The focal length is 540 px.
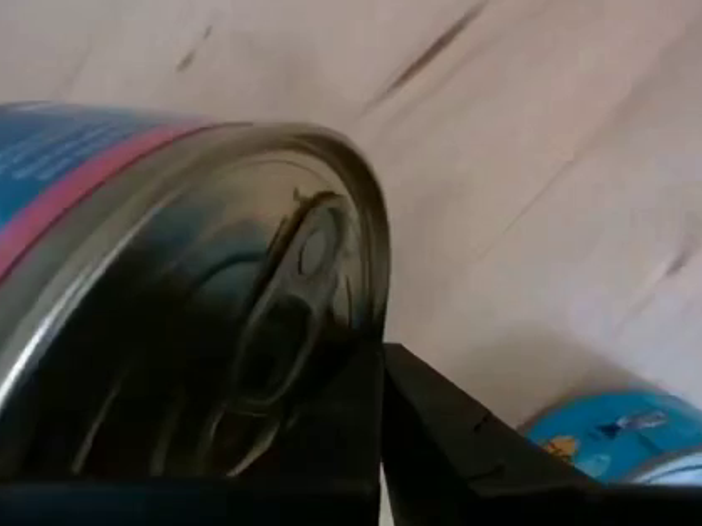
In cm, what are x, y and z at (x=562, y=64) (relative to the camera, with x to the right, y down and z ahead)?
(4.4, -4.2, 11.8)

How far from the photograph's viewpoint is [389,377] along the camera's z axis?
0.292ft

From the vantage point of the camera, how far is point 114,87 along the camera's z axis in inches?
3.92

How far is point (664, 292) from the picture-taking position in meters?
0.139

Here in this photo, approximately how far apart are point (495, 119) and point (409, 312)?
46mm

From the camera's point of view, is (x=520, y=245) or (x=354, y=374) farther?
(x=520, y=245)

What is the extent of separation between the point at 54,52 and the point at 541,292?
0.115 metres

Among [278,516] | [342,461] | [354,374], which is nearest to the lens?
[278,516]

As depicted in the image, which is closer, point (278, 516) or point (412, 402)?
point (278, 516)

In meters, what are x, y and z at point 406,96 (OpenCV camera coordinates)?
(0.011, -0.034, 0.112)

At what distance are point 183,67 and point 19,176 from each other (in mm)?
49

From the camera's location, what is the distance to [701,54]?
0.124 meters

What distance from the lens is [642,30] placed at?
120mm

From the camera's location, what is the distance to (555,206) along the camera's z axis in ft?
0.414

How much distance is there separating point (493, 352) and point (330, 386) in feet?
0.203

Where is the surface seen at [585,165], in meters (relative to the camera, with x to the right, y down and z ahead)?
(0.052, -0.022, 0.125)

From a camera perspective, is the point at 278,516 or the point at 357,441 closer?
the point at 278,516

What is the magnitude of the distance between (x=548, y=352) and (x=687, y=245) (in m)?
0.042

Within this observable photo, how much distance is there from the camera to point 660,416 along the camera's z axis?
138 millimetres

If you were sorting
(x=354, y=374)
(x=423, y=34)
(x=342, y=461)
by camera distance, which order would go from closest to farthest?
(x=342, y=461)
(x=354, y=374)
(x=423, y=34)

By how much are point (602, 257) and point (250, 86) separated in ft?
0.295

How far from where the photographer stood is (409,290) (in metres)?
0.124

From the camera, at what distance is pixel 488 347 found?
0.434 ft
